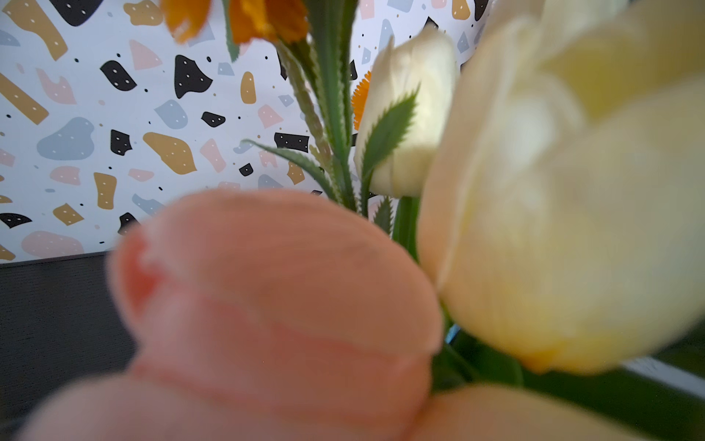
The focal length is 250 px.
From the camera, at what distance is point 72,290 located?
29.5 centimetres

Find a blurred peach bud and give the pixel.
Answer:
(274,297)

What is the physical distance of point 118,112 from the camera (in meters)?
0.270

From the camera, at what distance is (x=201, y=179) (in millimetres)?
340

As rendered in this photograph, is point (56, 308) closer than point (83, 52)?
No

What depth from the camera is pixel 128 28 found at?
242 mm

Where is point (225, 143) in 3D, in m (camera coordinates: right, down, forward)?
(-0.164, -0.106, 0.329)

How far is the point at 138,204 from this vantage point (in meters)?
0.324

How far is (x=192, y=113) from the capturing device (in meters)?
0.298

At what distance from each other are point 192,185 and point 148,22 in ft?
0.545

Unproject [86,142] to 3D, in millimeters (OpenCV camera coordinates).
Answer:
(-290, -90, 272)

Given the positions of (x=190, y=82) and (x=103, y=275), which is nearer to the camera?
(x=190, y=82)

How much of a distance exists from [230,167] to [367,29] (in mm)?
256

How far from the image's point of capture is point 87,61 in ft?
0.793

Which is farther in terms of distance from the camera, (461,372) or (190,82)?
(190,82)

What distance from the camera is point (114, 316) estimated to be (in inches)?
10.87

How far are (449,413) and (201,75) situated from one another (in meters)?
0.361

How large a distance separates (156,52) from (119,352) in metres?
0.292
